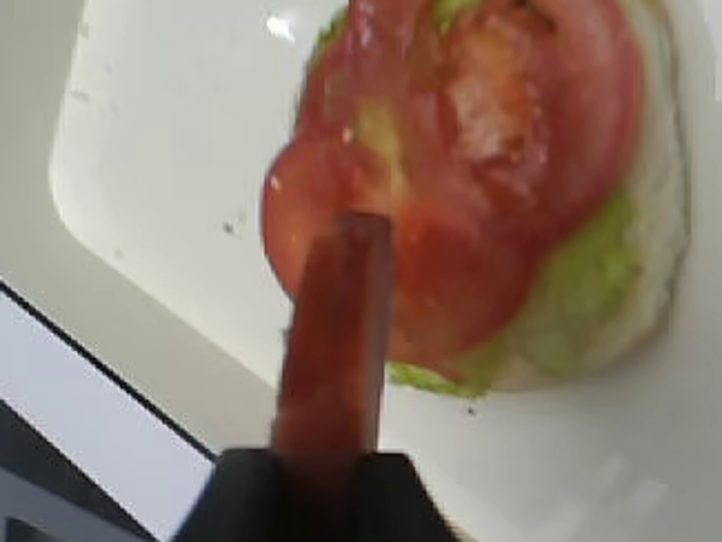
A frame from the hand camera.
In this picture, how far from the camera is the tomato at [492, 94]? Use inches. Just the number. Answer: 8
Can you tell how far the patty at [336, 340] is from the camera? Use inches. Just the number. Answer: 5
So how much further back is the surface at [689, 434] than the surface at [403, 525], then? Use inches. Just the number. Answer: 5
